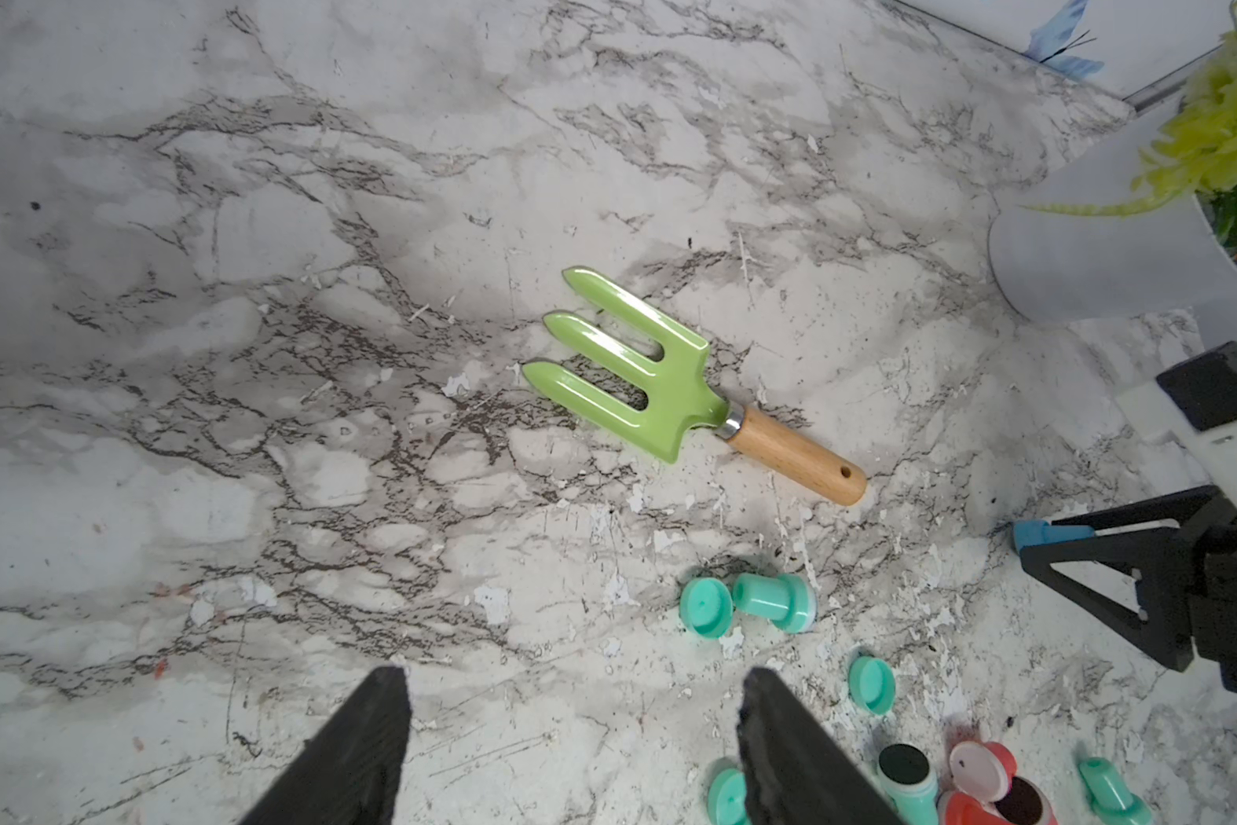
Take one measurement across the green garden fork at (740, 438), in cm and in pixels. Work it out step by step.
True span ≈ 18.8 cm
Edges: (545, 318), (848, 504)
Span in pixels = sqrt((848 - 545)^2 + (504 - 318)^2) = 356 px
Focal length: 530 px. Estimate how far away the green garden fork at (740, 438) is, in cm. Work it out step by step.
Depth = focal length * true span / span in pixels = 530 * 18.8 / 356 = 28.0 cm
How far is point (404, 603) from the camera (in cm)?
21.4
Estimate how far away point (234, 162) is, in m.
0.221
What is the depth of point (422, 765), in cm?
20.6
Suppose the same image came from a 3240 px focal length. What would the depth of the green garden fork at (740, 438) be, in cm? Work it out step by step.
Depth = focal length * true span / span in pixels = 3240 * 18.8 / 356 = 171.1 cm
